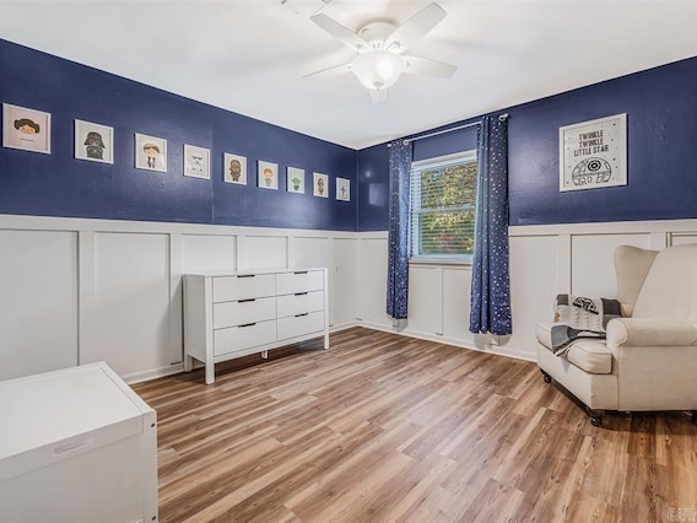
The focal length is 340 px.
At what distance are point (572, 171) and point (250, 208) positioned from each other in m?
2.97

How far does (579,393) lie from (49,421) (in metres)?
2.58

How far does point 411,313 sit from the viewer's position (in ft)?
13.1

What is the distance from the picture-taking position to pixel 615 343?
192cm

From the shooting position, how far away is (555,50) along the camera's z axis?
224 centimetres

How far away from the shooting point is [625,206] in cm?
263

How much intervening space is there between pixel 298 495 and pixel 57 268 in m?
2.21

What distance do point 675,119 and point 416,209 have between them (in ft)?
7.49

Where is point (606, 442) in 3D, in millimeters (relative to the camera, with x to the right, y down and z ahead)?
(1368, 959, 1773)

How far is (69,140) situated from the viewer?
2384 mm

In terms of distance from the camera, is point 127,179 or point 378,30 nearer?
point 378,30

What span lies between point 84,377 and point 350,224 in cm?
343

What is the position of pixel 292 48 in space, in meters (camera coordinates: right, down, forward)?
(-0.37, -1.40, 2.23)

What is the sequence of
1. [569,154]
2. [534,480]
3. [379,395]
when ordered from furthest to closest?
[569,154], [379,395], [534,480]

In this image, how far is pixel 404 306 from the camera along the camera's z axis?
3.95 meters

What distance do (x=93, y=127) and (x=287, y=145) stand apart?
176 cm

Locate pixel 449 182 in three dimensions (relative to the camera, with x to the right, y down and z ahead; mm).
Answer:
(1128, -880, 3747)

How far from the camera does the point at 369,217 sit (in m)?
4.44

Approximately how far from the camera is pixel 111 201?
2.56 meters

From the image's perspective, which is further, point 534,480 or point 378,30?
point 378,30

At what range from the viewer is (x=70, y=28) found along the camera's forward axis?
205cm

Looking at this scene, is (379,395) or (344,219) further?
(344,219)

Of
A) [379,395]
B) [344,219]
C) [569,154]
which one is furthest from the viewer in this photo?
[344,219]
